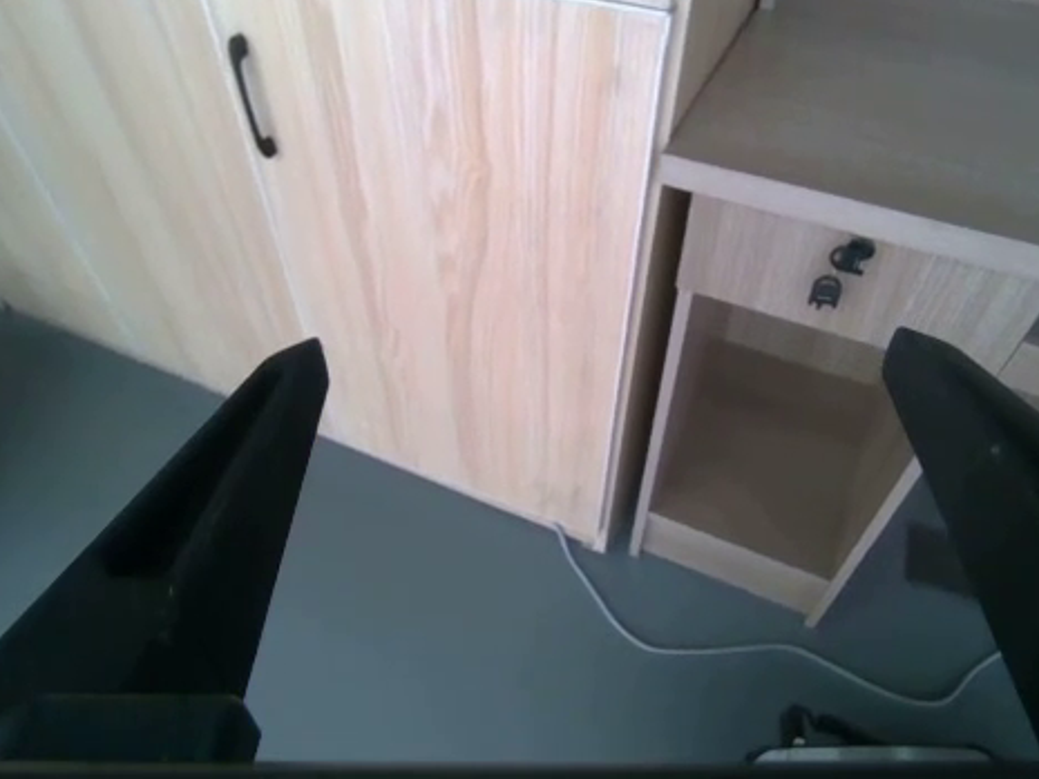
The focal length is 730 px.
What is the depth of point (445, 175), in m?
0.729
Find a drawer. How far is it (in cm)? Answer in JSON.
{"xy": [754, 253], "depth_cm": 65.6}
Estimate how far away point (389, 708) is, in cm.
104.6
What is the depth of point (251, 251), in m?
0.983
